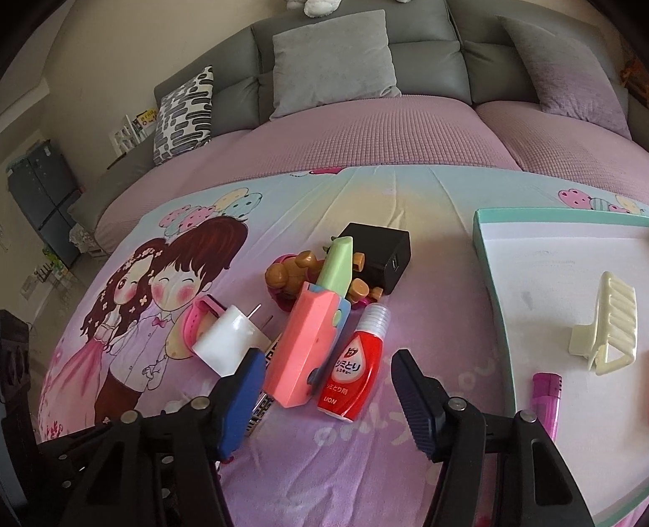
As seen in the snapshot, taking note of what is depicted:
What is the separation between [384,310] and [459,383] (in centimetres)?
6.6

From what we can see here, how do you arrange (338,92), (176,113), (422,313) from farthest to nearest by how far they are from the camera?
1. (176,113)
2. (338,92)
3. (422,313)

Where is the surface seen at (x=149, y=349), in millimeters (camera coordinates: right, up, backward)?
(-179, -83, -208)

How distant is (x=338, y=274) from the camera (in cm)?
14.0

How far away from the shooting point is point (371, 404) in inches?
5.17

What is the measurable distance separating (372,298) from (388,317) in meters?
0.024

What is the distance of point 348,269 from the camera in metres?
0.149

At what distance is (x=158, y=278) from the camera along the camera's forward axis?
0.275 metres

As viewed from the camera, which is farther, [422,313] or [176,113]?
[176,113]

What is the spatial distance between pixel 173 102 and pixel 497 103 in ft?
4.018

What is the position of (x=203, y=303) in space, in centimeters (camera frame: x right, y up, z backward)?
(-10.8, -3.4, -21.1)

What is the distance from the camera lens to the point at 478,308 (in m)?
0.149

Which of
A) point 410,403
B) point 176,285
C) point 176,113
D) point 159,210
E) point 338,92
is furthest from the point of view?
point 176,113

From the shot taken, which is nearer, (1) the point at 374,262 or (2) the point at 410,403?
(2) the point at 410,403

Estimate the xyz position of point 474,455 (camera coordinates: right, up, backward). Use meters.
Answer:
(0.036, -0.045, -0.041)

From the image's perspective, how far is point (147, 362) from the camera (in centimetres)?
19.5

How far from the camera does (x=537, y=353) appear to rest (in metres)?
0.111

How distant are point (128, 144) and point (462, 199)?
2.053 meters

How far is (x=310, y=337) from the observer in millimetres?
127

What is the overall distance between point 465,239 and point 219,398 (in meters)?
0.203

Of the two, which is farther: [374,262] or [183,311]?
[183,311]

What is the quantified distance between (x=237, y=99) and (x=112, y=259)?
837mm

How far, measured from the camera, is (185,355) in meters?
0.191
